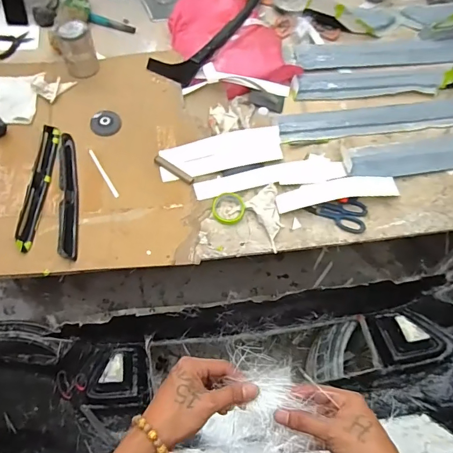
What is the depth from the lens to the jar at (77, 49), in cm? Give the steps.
Edges: (69, 20), (84, 78)
Actual span parallel to the image plane ≈ 18.7 cm
Span in pixels = √((84 − 69)² + (78 − 20)²) = 60 px
Focal length ≈ 410 px
Distance from the camera = focal length × actual span / span in pixels = 410 × 18.7 / 60 = 127.8 cm
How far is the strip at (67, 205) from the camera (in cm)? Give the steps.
Edges: (70, 134), (67, 260)
Actual span parallel to the image plane ≈ 34.2 cm
Span in pixels = √((70 − 67)² + (260 − 134)²) = 126 px
Distance from the camera = focal length × actual span / span in pixels = 410 × 34.2 / 126 = 111.3 cm
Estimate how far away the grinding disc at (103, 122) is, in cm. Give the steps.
Edges: (90, 124), (121, 124)
Actual span parallel to the image plane ≈ 9.5 cm
Span in pixels = 121 − 90 = 31 px
Distance from the camera = focal length × actual span / span in pixels = 410 × 9.5 / 31 = 125.6 cm
